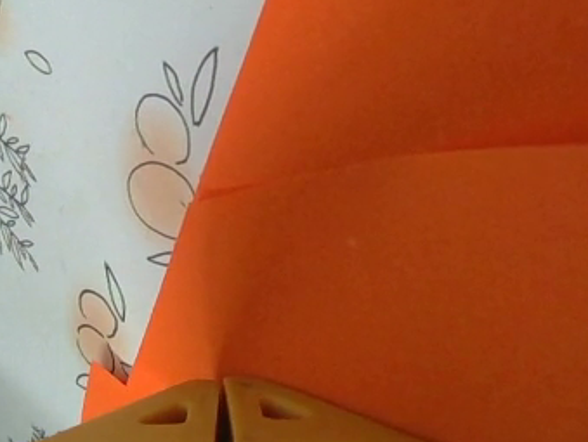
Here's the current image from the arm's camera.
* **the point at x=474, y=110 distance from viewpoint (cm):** 6
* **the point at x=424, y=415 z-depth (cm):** 8
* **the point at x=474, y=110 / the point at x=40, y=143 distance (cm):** 7
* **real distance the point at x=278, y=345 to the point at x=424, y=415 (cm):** 2
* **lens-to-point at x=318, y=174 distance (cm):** 7
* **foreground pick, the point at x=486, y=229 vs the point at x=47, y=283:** point at x=486, y=229
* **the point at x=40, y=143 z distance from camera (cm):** 10
